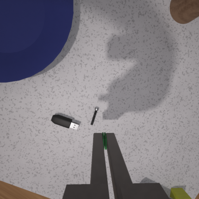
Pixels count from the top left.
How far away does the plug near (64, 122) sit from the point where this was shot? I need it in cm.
16 cm
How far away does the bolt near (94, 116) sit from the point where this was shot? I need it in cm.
17 cm
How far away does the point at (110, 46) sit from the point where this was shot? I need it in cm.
16 cm
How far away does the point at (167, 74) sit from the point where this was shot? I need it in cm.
17 cm
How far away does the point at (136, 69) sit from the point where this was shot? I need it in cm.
17 cm
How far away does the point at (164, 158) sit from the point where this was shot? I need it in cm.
19 cm
